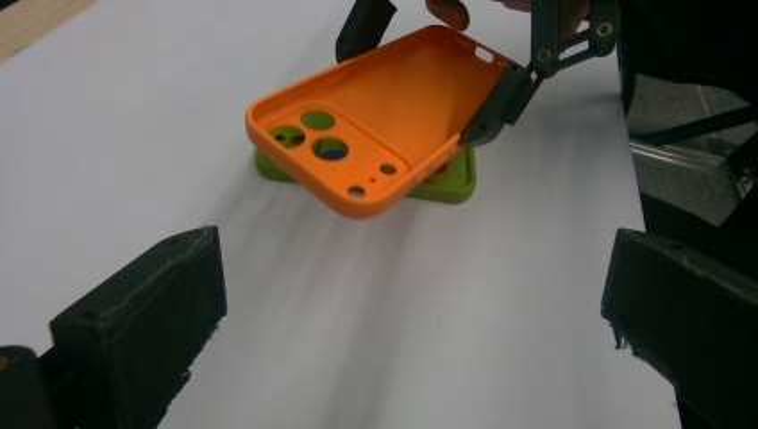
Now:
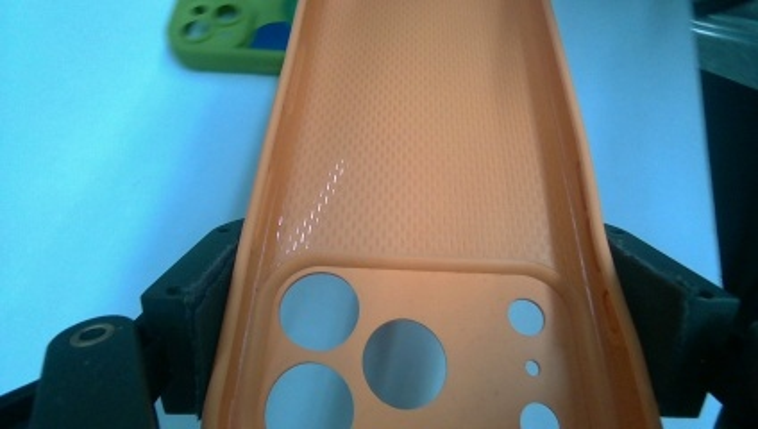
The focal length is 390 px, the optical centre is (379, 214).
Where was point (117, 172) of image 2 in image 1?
hidden
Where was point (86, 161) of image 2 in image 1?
hidden
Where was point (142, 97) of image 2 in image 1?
[232, 198]
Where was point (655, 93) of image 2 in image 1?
[609, 211]
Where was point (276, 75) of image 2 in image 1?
hidden
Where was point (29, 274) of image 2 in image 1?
hidden
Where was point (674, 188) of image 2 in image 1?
hidden
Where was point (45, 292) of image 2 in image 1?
hidden
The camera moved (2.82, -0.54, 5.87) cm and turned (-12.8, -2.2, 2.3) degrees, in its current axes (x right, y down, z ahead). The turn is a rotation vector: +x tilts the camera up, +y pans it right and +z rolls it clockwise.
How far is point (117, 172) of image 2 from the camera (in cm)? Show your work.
Match in image 1: hidden, so can't triangulate
Depth by eye ≈ 17.0 cm
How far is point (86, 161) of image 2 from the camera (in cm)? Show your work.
Match in image 1: hidden, so can't triangulate
Depth by eye ≈ 17.1 cm
